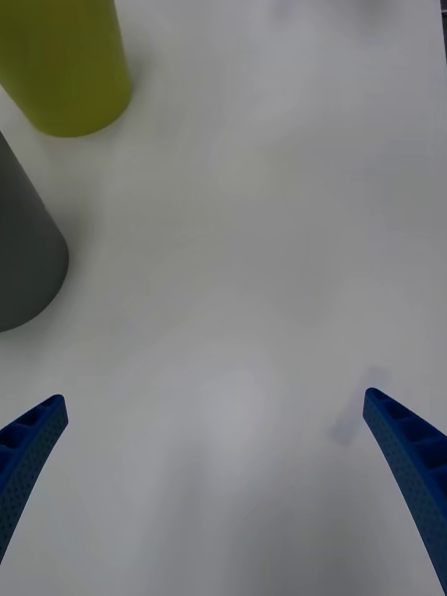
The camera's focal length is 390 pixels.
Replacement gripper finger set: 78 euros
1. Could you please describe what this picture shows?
The picture shows two gripper fingers over a pale, slightly reflective surface, with a yellow-green cup-like object and a dark grey one at the upper left.
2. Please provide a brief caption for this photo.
Gripper above a white surface with two cups or containers
3. camera distance: the spot at pixel (11, 240) less than the spot at (385, 32)? Yes or no?
Yes
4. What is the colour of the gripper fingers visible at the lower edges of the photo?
Dark blue
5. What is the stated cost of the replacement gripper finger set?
The stated cost is 78 euros.
6. How much farther into the scene does the spot at (174, 119) lie than the spot at pixel (57, 52)? [centimeters]
10.4
